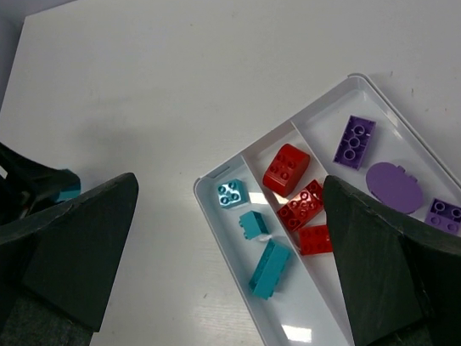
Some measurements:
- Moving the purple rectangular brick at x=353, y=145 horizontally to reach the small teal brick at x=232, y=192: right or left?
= left
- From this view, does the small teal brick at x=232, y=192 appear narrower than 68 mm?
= yes
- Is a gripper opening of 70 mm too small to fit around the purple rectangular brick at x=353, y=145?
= no
